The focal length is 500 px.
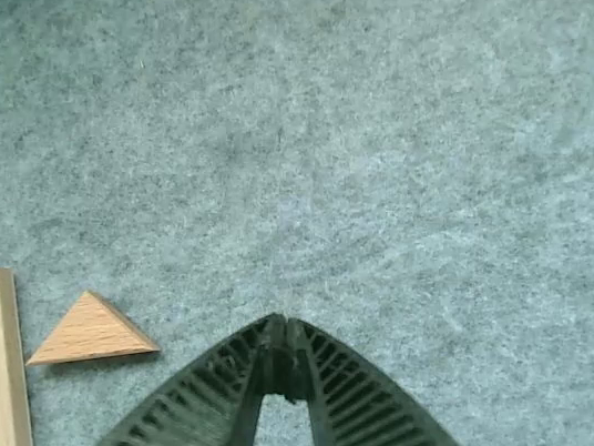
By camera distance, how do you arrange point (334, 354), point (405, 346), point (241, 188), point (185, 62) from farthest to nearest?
point (185, 62), point (241, 188), point (405, 346), point (334, 354)

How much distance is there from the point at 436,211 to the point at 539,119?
0.052m

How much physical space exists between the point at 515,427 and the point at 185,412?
0.388 feet

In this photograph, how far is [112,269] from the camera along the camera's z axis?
0.648ft

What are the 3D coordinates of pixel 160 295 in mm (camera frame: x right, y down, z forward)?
(-52, 28, 191)

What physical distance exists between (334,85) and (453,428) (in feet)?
0.441

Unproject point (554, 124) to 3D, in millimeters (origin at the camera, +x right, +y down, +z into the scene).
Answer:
(95, -36, 182)

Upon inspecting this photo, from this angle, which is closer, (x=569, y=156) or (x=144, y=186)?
(x=569, y=156)

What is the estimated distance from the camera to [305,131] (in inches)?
7.84

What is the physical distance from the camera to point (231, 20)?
8.61 inches

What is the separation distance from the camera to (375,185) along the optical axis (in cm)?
18.8

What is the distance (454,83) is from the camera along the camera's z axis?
0.193 metres

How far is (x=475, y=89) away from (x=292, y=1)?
0.086 m

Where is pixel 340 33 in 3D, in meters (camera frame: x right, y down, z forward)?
(0.018, -0.078, 0.208)

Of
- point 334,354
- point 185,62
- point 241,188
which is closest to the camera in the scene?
point 334,354

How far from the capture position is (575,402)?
157 millimetres

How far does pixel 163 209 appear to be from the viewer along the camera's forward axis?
0.657ft

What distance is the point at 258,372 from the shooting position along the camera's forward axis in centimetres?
10.9

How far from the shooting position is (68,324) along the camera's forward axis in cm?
18.4

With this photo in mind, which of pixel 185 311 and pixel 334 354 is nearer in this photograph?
pixel 334 354

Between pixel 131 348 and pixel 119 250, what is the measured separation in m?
0.041

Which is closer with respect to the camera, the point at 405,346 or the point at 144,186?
the point at 405,346

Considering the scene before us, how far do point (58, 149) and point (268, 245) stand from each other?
10.2 centimetres
